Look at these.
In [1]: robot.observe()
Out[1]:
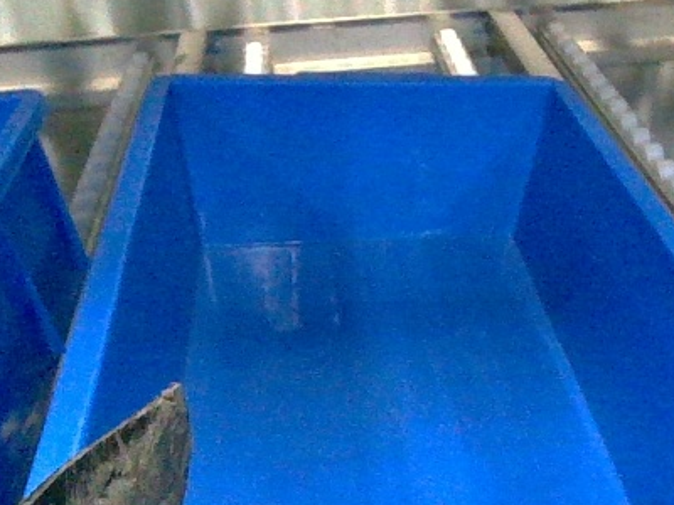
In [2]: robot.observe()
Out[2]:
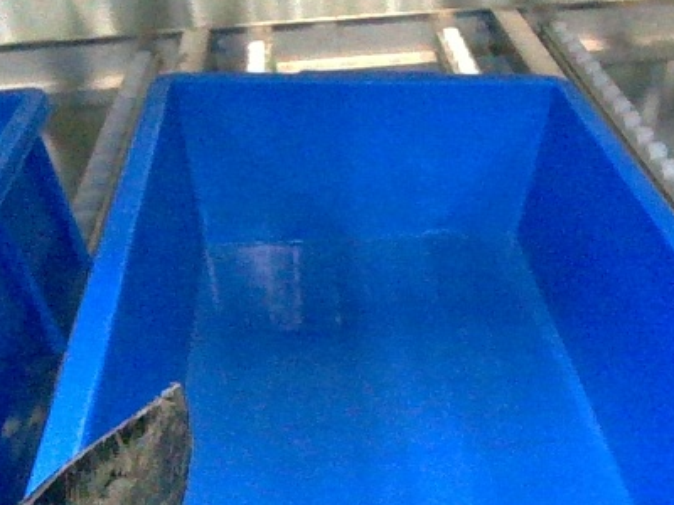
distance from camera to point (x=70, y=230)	56.5 cm.
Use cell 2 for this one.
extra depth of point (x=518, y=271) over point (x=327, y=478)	17.0 cm.
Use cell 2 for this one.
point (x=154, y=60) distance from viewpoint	97.7 cm.
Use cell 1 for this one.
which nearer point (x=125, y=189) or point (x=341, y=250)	Point (x=125, y=189).
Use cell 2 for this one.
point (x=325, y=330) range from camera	58.0 cm.
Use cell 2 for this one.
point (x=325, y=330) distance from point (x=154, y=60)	57.8 cm.
